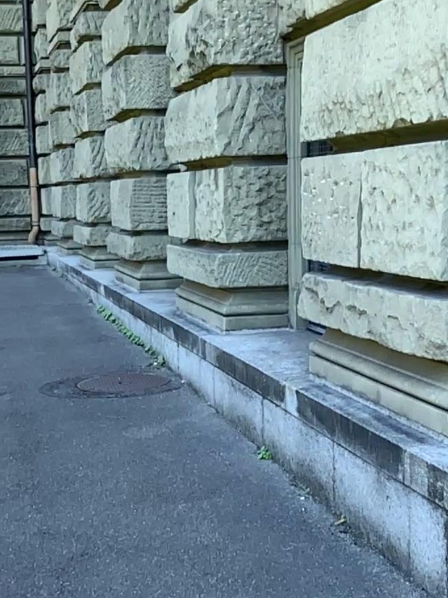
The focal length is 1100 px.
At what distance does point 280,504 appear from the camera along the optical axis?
4566 millimetres

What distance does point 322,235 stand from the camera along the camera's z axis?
4.63m

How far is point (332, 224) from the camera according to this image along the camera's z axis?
4.52m

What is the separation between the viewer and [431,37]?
3.81m

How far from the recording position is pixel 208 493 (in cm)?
472

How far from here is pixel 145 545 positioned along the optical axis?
13.6ft

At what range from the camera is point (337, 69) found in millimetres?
4388

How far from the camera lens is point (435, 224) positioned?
369 cm

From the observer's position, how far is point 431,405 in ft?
13.1
